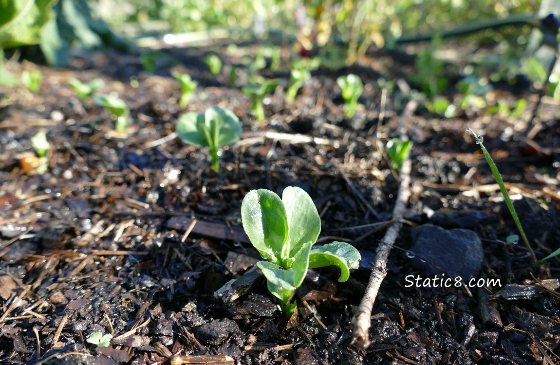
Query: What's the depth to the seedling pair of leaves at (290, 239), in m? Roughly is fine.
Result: Roughly 0.19 m.
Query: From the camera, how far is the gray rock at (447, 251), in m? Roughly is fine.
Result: Its depth is about 0.21 m.
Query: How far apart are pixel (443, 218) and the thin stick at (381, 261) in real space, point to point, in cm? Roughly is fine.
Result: Best guess: 7 cm.
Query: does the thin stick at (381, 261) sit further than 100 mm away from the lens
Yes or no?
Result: yes
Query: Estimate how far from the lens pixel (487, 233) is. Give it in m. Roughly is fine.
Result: Pixel (487, 233) sits about 0.23 m away.
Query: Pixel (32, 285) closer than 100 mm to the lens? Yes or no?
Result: no
